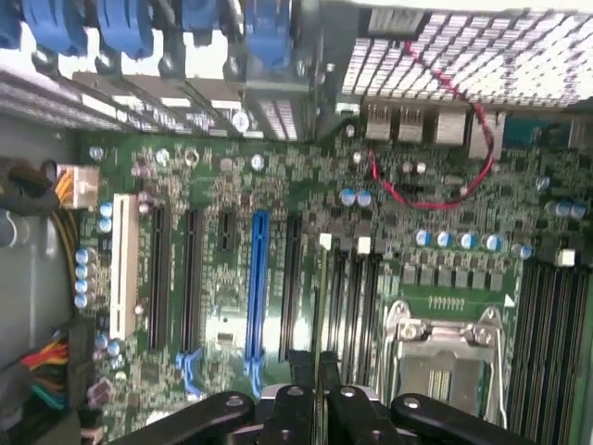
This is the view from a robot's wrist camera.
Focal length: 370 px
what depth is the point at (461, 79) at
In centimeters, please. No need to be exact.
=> 15 cm
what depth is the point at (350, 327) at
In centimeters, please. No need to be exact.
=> 22 cm
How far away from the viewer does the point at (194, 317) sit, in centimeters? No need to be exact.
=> 23 cm
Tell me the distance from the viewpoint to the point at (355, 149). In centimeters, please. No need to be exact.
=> 22 cm
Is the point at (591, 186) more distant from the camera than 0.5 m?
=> No
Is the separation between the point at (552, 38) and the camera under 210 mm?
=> Yes
